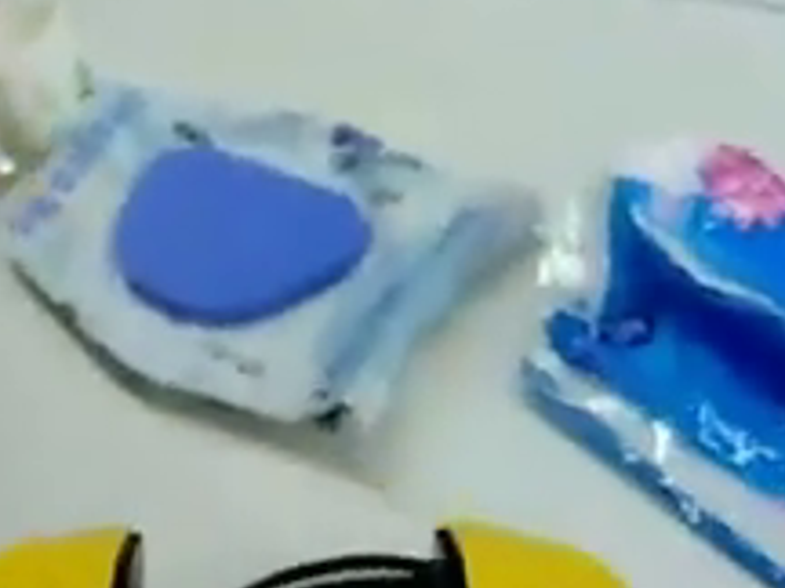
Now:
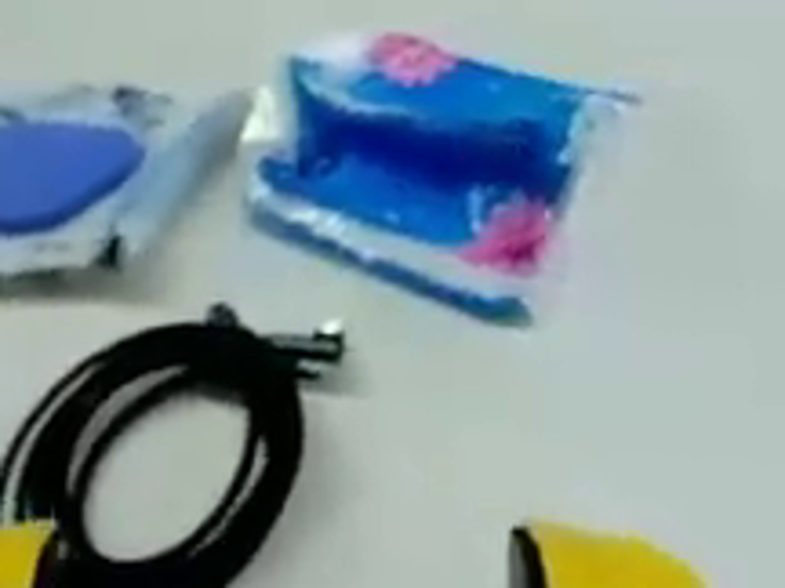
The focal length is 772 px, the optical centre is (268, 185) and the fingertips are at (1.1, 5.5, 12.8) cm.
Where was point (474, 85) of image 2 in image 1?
out of view
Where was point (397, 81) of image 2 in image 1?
[732, 218]
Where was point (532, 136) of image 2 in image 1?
out of view
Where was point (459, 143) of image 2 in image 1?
out of view
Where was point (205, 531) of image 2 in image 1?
out of view
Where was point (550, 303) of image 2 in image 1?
out of view
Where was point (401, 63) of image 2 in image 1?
[737, 191]
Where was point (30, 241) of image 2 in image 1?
[204, 338]
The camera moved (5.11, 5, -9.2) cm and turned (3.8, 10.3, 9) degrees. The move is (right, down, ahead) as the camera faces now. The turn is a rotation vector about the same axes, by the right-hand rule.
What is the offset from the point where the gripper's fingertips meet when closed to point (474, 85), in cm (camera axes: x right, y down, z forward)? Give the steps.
In image 1: out of view, so can't triangulate
Depth by eye ≈ 27.7 cm
Right of the camera ≈ 7.6 cm
Down from the camera ≈ -3.7 cm
From the fingertips = (right, down, depth) - fingertips = (7.6, -3.7, 27.7) - (1.1, 5.5, 12.8) = (6.5, -9.2, 14.9) cm
Between the fingers? no
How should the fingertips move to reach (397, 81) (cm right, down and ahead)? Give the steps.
In image 1: (732, 218)
Lens distortion: too large to triangulate
Depth by eye ≈ 29.6 cm
Right of the camera ≈ 5.1 cm
Down from the camera ≈ -4.1 cm
From the fingertips = (right, down, depth) - fingertips = (5.1, -4.1, 29.6) - (1.1, 5.5, 12.8) = (4.0, -9.6, 16.8) cm
Between the fingers? no
